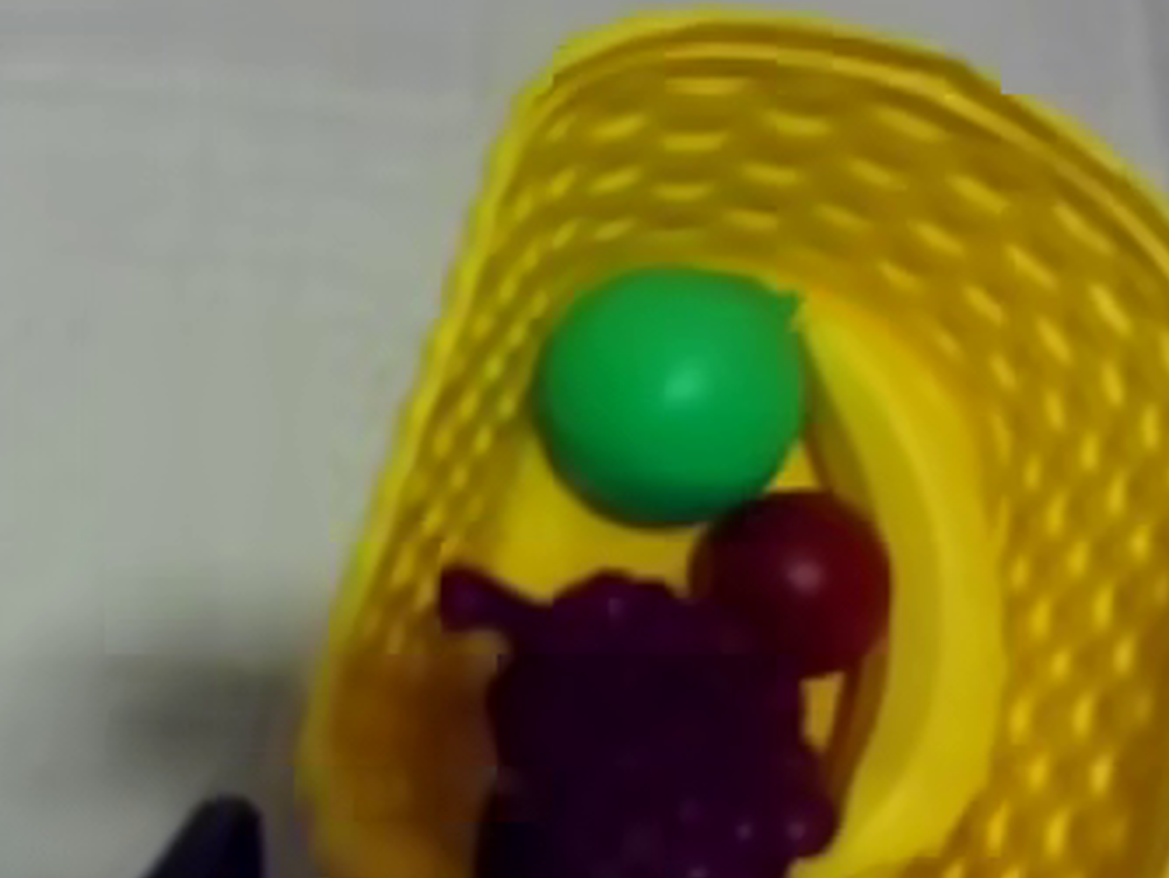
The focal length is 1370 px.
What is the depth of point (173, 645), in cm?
34.0
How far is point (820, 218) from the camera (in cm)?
33.6
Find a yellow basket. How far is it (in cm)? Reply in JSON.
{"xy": [1118, 397], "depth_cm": 30.5}
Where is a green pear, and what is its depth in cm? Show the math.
Location: (670, 390)
Edge pixels: (530, 397), (806, 397)
Span in the image = 806 - 530 = 276 px
Real span: about 6.5 cm
Depth = focal length * real span / span in the image = 1370 * 6.5 / 276 = 32.3 cm
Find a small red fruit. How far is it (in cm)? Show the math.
Location: (792, 571)
Edge pixels: (727, 517), (880, 634)
Span in the image = sqrt((880 - 727)^2 + (634 - 517)^2) = 193 px
Real span: about 4.6 cm
Depth = focal length * real span / span in the image = 1370 * 4.6 / 193 = 32.7 cm
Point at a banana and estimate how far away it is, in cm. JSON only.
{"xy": [922, 624], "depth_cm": 31.4}
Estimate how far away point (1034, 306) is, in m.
0.321
